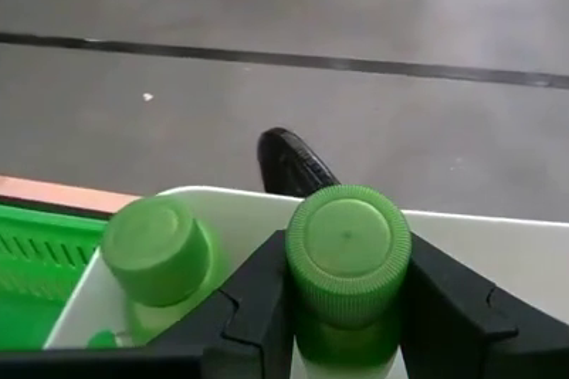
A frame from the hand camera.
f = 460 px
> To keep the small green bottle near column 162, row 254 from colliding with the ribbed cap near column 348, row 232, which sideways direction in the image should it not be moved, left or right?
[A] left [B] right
B
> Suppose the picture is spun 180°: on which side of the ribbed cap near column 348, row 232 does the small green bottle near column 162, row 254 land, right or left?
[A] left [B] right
B
